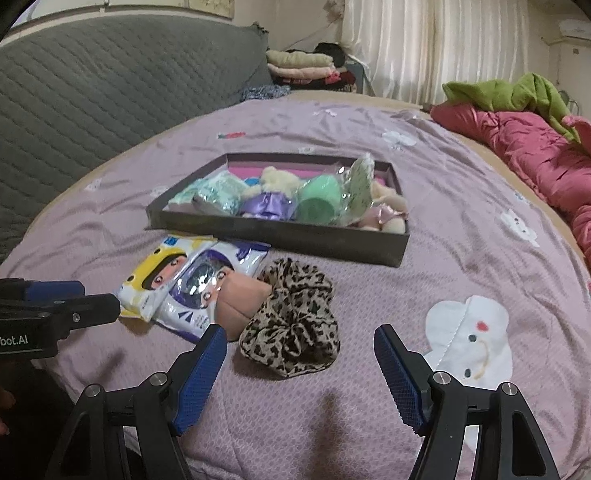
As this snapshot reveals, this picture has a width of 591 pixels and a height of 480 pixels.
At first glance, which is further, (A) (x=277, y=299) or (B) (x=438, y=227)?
(B) (x=438, y=227)

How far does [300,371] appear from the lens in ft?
0.492

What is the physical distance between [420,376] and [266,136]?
0.603 m

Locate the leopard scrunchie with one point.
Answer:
(294, 324)

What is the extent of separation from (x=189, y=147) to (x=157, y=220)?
367 mm

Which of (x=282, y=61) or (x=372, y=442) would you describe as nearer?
(x=372, y=442)

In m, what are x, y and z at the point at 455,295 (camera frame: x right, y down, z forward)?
(0.149, 0.049, 0.194)

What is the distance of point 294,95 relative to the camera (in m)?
1.394

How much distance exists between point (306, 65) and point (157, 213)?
1.882 m

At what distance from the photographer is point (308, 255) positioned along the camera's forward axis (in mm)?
240

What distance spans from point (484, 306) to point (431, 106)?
1.461 meters

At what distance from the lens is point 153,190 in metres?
0.389

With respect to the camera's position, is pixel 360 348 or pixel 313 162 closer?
pixel 360 348

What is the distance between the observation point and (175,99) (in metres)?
0.824

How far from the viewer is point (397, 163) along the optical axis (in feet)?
1.426

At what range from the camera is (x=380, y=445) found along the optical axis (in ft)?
0.352

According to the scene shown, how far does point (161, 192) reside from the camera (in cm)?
38.5

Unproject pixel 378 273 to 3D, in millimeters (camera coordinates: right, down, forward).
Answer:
(75, 29, 217)
